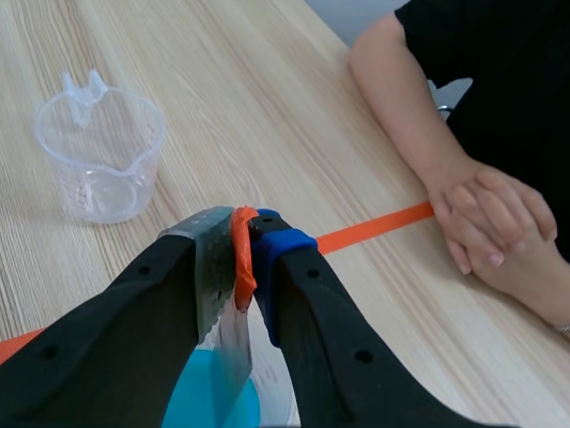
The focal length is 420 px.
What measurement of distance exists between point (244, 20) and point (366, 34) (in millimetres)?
192

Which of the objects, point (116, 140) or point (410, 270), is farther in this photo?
point (410, 270)

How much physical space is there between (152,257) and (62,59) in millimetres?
487

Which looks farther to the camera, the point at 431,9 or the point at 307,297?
the point at 431,9

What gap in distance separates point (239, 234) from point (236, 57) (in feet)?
1.72

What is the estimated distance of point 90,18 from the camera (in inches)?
21.36

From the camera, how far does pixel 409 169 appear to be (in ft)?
1.78

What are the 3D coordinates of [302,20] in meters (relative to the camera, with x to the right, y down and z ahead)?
(0.029, -0.330, 0.714)

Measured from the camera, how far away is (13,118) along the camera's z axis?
40.6 centimetres

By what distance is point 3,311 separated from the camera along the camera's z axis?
0.30 m

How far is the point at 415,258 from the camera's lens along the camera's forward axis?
1.472ft

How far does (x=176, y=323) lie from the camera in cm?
9.6

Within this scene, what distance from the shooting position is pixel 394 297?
1.335 ft

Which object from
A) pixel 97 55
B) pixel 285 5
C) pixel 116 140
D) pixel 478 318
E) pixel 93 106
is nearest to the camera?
pixel 93 106

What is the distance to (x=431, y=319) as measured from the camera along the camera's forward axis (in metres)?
0.40

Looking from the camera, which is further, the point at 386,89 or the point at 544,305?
the point at 386,89

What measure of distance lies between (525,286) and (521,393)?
10.4 centimetres

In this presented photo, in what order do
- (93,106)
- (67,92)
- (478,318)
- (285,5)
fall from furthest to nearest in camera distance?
(285,5), (478,318), (93,106), (67,92)

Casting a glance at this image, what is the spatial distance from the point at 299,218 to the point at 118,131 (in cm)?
19.4

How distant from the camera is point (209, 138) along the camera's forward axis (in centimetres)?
47.0

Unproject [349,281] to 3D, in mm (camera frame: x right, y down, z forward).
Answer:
(62, 65, 403)

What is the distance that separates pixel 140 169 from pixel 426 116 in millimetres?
371

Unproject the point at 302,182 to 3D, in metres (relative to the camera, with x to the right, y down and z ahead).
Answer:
(0.019, -0.035, 0.470)
